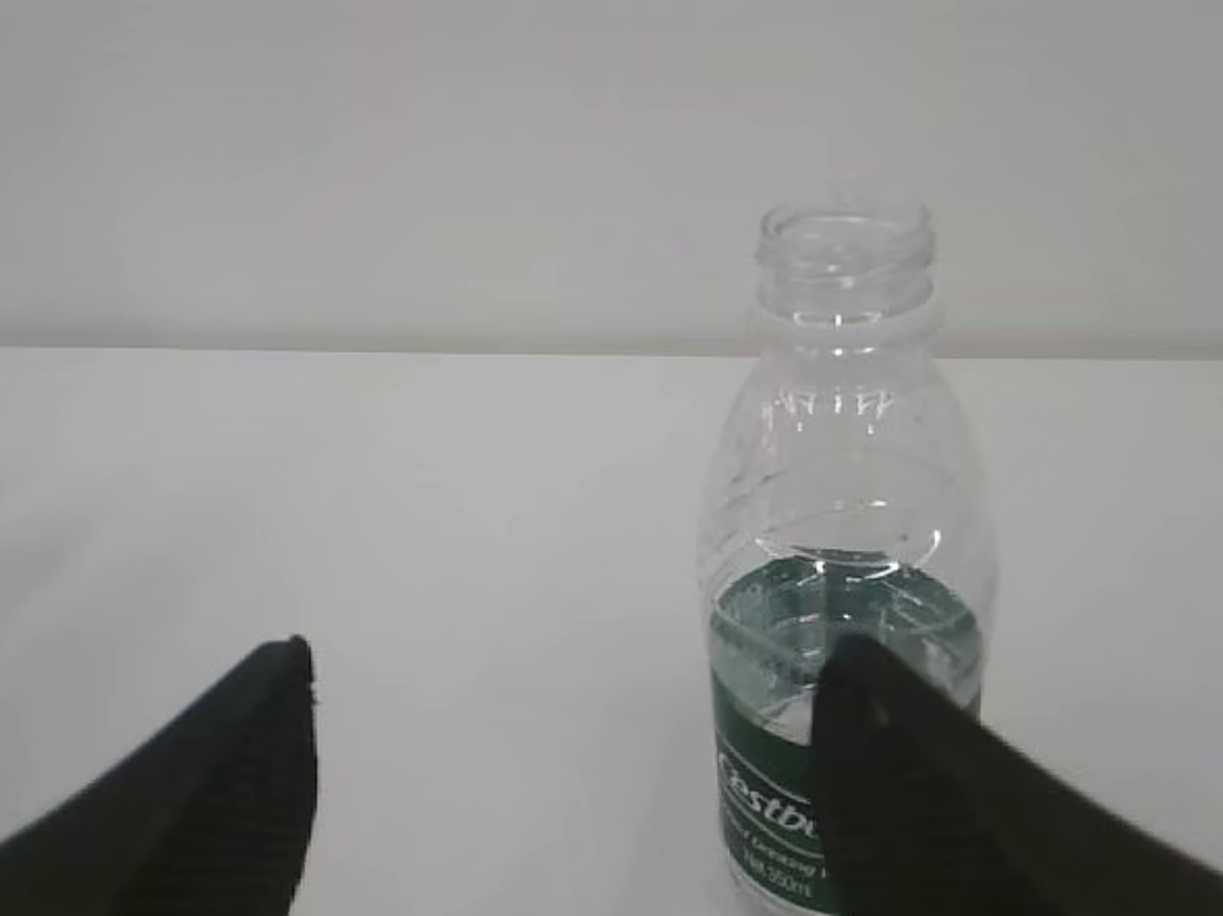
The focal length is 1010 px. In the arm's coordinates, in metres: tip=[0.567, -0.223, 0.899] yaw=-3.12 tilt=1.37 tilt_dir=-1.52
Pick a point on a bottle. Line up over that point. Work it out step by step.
Bottle: at (842, 519)
Going straight down, the gripper lands: below the picture
Error right in the picture ≈ 0.051 m
Error up in the picture ≈ 0.060 m
Picture right, in the arm's axes = (cos(yaw), sin(yaw)) = (cos(-3.12), sin(-3.12)) = (-1.000, -0.022)
Picture up, in the arm's axes = (-sin(yaw), cos(yaw)) = (0.022, -1.000)
Move = error right * picture right + error up * picture up = 0.051 * (-1.000, -0.022) + 0.060 * (0.022, -1.000) = (-0.050, -0.061) m
Target = tip + move = (0.567, -0.223) + (-0.050, -0.061) = (0.517, -0.284) m
Length of the move = sqrt((-0.050)^2 + (-0.061)^2) = 0.079 m
Lined up before the move (within 0.02 m)? 0.079 >= 0.02, so no
